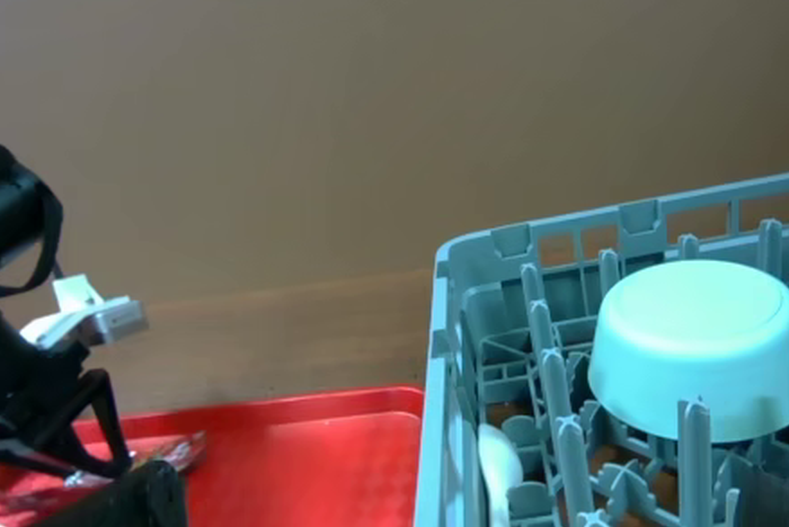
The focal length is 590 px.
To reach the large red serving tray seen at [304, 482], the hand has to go left.
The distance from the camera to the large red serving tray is 14.8 in.
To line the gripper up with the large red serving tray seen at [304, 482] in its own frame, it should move 4.0 in left and 8.1 in down.
